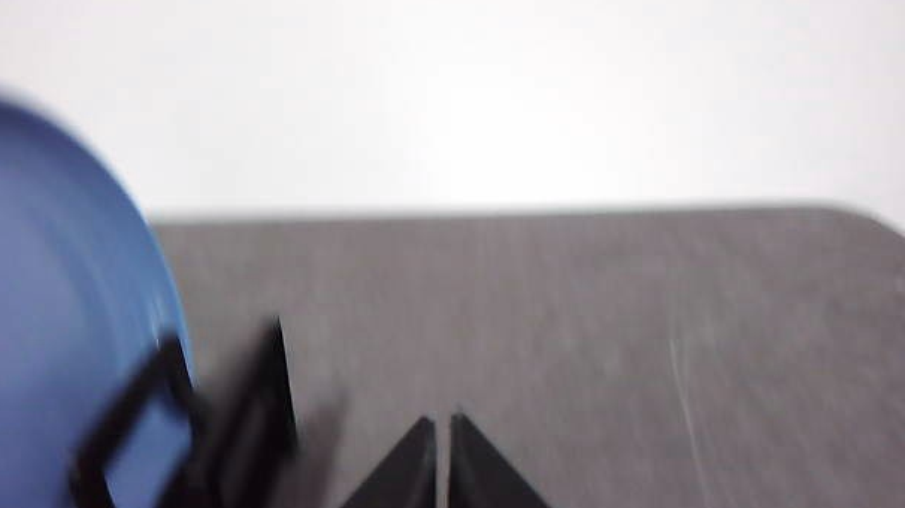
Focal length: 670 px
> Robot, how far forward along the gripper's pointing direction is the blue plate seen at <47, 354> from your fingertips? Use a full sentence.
Measured along the approach axis, the fingertips are short of the blue plate seen at <47, 354> by 6.8 in.
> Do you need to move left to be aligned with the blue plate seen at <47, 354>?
Yes
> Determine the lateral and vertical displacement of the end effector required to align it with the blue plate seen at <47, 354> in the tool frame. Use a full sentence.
The gripper should go 7.1 in to the left and 2.9 in down.
